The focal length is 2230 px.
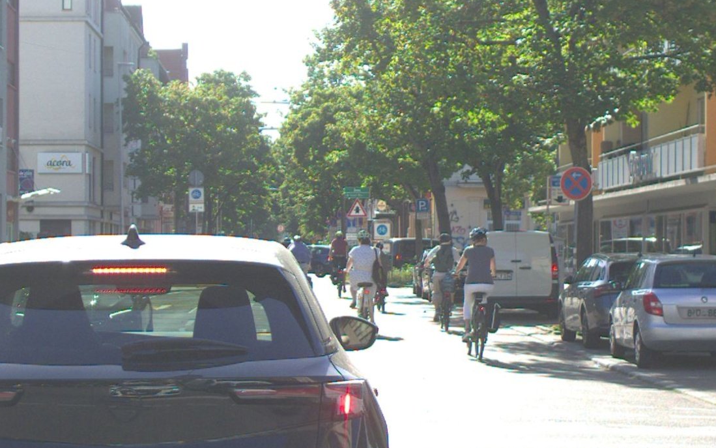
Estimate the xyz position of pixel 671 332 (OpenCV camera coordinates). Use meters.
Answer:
(4.11, 1.42, 29.43)

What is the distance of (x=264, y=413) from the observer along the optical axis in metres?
7.02

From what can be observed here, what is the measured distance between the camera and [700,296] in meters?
29.4

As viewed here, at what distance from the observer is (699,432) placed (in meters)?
18.7

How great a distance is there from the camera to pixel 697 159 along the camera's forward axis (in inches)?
2286

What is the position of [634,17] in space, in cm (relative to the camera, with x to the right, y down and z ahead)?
(453, -335, 3690)

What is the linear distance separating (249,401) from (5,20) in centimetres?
5741

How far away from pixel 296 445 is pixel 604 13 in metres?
33.0

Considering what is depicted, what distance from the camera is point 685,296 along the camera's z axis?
2939 cm

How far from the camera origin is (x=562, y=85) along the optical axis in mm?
39496

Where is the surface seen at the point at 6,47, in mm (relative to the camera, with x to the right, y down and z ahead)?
(-9784, -4876, 61928)

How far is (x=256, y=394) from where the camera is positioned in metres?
7.20

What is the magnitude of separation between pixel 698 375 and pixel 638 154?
143 feet

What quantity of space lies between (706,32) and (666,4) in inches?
38.5

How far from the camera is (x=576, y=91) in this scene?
3954 cm

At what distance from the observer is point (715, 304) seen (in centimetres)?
2933
